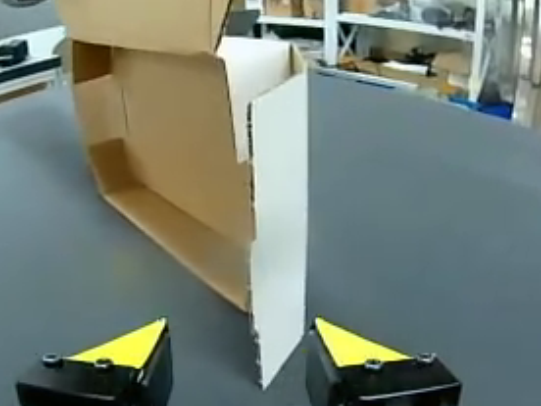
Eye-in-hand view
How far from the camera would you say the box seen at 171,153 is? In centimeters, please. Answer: 29.6 centimeters or so.
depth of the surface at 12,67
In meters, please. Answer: Approximately 1.171 meters.
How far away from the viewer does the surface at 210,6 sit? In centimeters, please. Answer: The camera is 14.1 centimeters from the surface at 210,6.
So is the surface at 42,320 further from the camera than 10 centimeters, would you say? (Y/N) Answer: Y.
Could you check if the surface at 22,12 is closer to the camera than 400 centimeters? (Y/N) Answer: Y.
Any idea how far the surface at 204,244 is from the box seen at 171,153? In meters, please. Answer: About 0.073 meters, straight-line.
